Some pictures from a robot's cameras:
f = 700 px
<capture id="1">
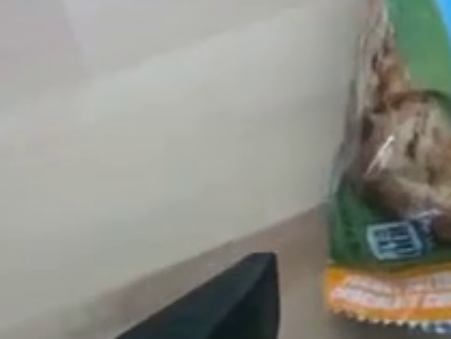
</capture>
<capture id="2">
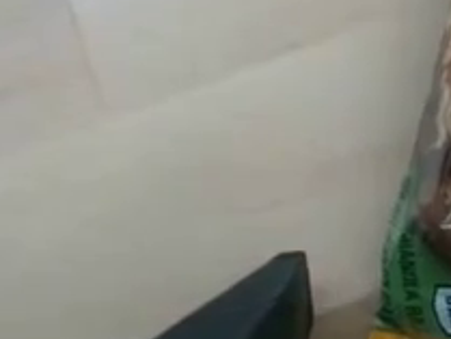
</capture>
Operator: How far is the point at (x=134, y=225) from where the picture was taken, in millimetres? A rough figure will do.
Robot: About 118 mm
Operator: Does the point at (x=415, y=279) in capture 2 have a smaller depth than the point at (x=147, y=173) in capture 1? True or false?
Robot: True
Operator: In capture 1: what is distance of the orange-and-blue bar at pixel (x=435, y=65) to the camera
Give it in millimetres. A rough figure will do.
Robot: About 121 mm
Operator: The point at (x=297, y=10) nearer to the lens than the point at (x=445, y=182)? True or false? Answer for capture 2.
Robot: False
